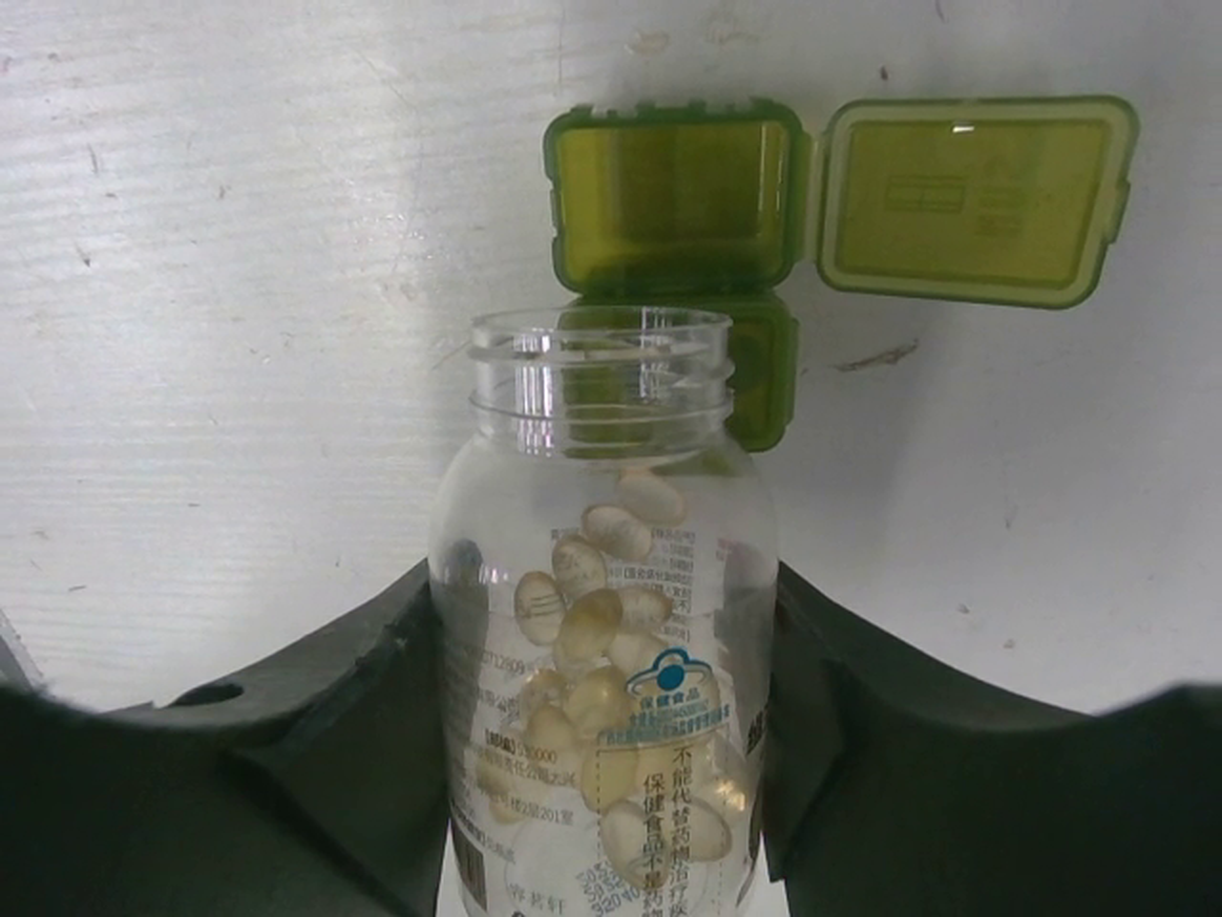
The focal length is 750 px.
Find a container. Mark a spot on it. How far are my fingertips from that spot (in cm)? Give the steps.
Where the fingertips would meet: pixel (606, 552), depth ≈ 14.9 cm
Container: pixel (604, 535), depth ≈ 9.2 cm
Ahead = object depth − fingertip depth = 9.2 − 14.9 = -5.7 cm
Right of the fingertips ≈ 0.0 cm
Down from the fingertips ≈ -0.9 cm
Straight-line distance = √(ahead² + right² + down²) = √((-5.7)² + 0.0² + (-0.9)²) = 5.8 cm
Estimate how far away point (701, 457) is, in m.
0.097
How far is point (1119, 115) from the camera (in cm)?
9.6
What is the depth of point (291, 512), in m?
0.182
